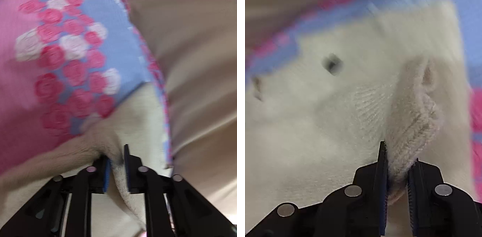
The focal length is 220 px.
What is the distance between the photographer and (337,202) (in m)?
0.075

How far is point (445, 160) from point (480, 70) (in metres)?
0.083

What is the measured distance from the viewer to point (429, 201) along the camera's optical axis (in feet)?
0.250

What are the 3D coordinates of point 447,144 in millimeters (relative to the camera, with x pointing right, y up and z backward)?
(59, -19, -145)

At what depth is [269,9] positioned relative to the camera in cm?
29.1

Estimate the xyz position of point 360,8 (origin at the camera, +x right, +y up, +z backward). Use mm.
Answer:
(-8, 150, -273)

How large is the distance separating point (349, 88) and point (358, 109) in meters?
0.027

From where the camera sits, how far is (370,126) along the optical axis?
0.188m

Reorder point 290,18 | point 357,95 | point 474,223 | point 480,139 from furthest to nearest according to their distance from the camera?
point 290,18 > point 357,95 > point 480,139 > point 474,223

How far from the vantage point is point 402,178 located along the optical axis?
0.334 ft

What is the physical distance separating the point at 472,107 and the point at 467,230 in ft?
0.416

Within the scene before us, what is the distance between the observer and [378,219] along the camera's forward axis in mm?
71

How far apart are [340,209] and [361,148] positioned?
12.0 centimetres

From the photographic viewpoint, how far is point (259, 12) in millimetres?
289

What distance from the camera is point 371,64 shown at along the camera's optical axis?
0.202m

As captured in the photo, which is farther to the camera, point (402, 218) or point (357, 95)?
point (357, 95)

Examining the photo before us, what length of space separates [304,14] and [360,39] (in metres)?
0.173

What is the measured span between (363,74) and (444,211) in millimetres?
159

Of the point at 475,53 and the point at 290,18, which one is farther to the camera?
the point at 290,18

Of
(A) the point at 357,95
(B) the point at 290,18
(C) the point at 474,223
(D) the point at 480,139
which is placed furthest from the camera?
(B) the point at 290,18

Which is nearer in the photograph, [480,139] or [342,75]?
[480,139]

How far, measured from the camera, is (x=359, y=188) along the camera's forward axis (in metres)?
0.081

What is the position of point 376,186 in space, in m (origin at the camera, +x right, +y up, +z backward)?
(0.005, -0.028, -0.086)
